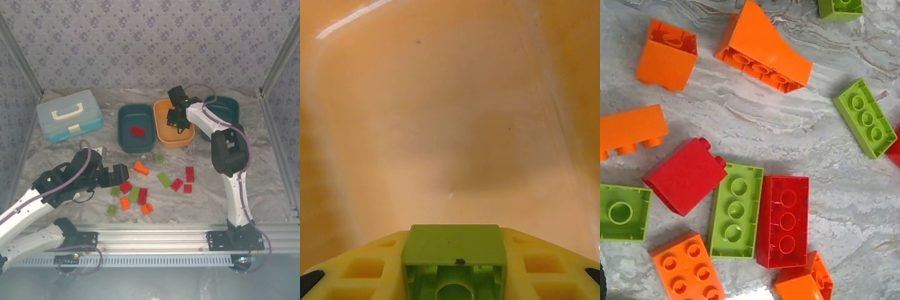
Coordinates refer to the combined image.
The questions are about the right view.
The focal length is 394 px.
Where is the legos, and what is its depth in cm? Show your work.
Location: (782, 220)
Opposite edges: (781, 269), (783, 175)
Size in pixels = sqrt((783 - 781)**2 + (269 - 175)**2) = 94 px
True size ~ 6.5 cm
Distance = focal length * true size / size in pixels = 394 * 6.5 / 94 = 27.2 cm
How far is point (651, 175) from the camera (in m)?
0.230
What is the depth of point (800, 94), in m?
0.318
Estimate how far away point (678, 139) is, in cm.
26.9
